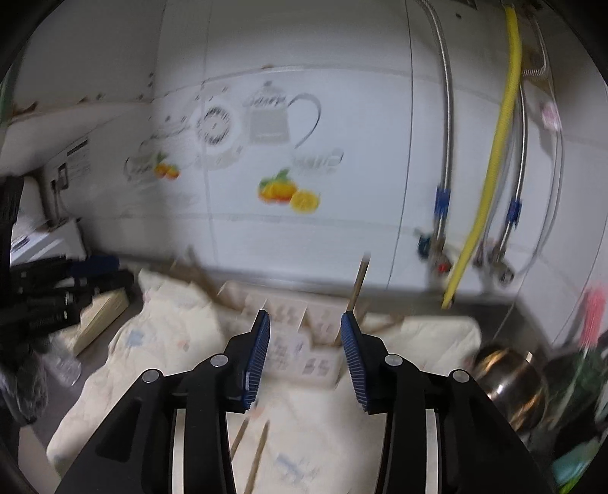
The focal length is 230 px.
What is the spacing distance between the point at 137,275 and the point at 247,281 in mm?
322

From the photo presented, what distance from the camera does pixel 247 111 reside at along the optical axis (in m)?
0.304

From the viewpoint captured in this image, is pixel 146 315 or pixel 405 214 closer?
pixel 405 214

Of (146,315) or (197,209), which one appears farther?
(146,315)

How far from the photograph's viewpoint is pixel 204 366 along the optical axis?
0.238 ft

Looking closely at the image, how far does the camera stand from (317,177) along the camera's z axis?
0.339m

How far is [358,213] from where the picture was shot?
0.354 m

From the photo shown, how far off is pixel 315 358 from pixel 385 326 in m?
0.164

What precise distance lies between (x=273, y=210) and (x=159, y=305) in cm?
35.4

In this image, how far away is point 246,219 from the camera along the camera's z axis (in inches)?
15.49

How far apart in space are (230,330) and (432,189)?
14.67 inches

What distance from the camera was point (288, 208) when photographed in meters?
0.372

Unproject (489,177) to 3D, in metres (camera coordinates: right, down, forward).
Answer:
(0.262, -0.114, 0.237)

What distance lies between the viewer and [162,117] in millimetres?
320

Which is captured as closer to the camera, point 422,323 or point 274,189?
point 274,189

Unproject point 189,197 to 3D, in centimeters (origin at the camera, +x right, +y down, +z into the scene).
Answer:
(-21.5, -11.5, 39.2)

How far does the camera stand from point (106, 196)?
1.399 ft
